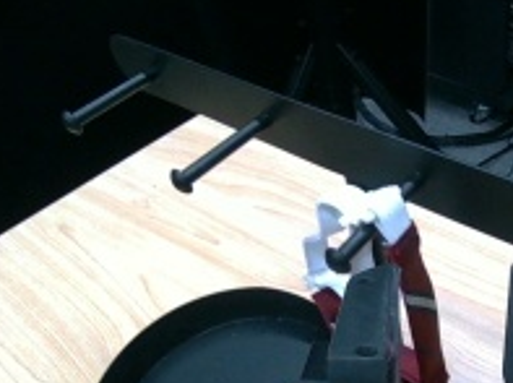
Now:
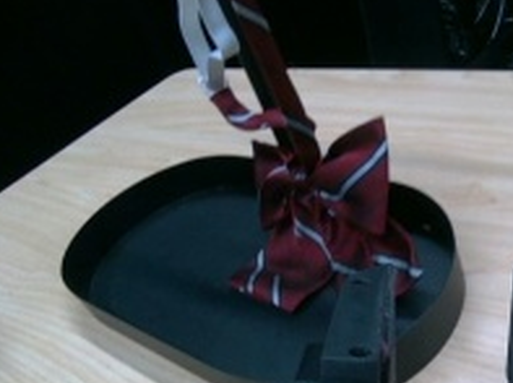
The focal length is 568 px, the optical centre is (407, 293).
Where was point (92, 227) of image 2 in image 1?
[124, 359]
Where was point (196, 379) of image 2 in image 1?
out of view
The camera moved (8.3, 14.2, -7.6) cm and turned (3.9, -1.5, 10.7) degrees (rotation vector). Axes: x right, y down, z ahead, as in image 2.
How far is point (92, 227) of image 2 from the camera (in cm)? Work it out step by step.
Match in image 1: (124, 359)
Lens distortion: small
Without the rotation = (124, 359) rotated by (-3.9, 1.5, -10.7) degrees = (159, 448)
Parallax in y = 448 − 227 = 221 px
Pixels from centre = 448 − 293 = 155 px
Depth = (focal length × move down − pixels from centre × move ahead) ÷ parallax = (568 × 14.2 − 155 × (-7.6)) ÷ 221 = (8065.6 − (-1178)) ÷ 221 = 9243.6 ÷ 221 = 41.8 cm
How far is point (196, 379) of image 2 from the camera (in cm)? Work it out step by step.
Match in image 1: out of view, so can't triangulate
Depth by eye ≈ 31.4 cm
